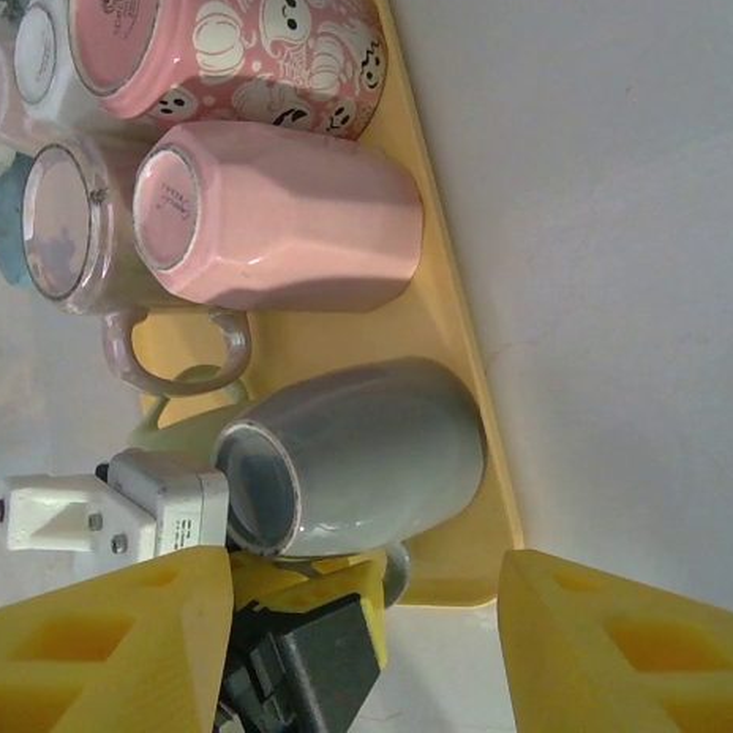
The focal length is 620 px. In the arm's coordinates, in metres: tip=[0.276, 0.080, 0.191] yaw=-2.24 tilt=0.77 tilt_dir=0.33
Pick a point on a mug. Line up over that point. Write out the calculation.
Mug: at (354, 460)
Where the gripper would land: (669, 415)
Error right in the picture ~ -0.087 m
Error up in the picture ~ -0.017 m
Picture right, in the arm's axes = (cos(yaw), sin(yaw)) = (cos(-2.24), sin(-2.24)) = (-0.620, -0.784)
Picture up, in the arm's axes = (-sin(yaw), cos(yaw)) = (0.784, -0.620)
Move = error right * picture right + error up * picture up = -0.087 * (-0.620, -0.784) + (-0.017) * (0.784, -0.620) = (0.041, 0.079) m
Goal = tip + move = (0.276, 0.080) + (0.041, 0.079) = (0.317, 0.159) m
Distance to move = sqrt(0.041**2 + 0.079**2) = 0.089 m
Lined up before the move (within 0.02 m)? 0.089 >= 0.02, so no
